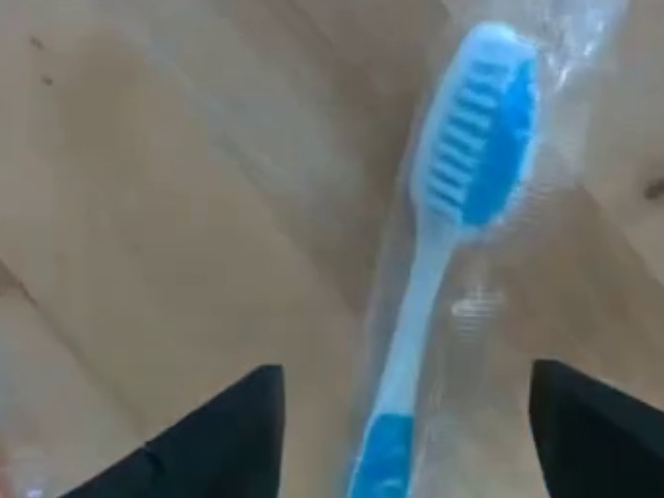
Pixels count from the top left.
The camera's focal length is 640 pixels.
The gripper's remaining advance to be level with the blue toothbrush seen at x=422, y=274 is 1 centimeter.
